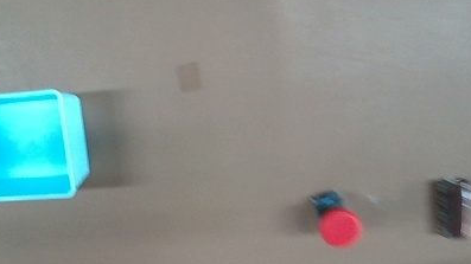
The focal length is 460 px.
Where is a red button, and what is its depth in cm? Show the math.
Location: (339, 226)
Edge pixels: (319, 227), (361, 227)
Apparent span = 361 - 319 = 42 px
Actual span ≈ 3.9 cm
Depth = focal length * actual span / apparent span = 460 * 3.9 / 42 = 42.7 cm
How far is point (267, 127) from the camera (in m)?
0.508
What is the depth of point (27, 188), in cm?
50.5
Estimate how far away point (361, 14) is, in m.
0.474
